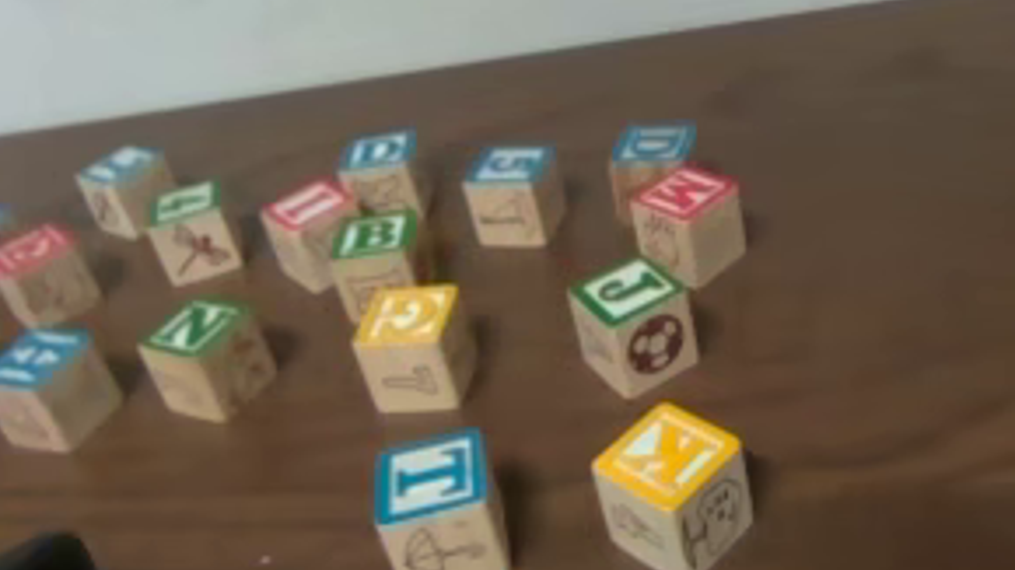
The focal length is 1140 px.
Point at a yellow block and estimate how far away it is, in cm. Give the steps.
Position in the image: (673, 449)
Opposite edges: (628, 492), (705, 421)
Size in the image = √((705 - 628)² + (492 - 421)²) = 105 px
Physical size ≈ 2.9 cm
Distance = focal length × physical size / size in the image = 1140 × 2.9 / 105 = 31.5 cm
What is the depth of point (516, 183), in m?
0.442
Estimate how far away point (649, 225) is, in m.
0.415
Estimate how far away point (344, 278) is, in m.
0.418
